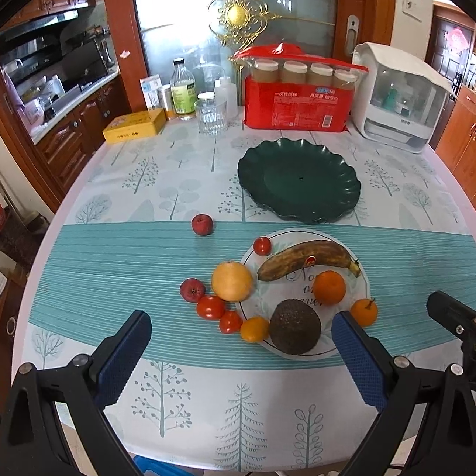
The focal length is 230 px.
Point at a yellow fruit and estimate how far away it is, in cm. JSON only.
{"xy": [232, 280], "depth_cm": 27.0}
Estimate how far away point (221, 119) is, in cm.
52.0
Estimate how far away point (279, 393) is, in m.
0.236
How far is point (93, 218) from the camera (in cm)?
39.8
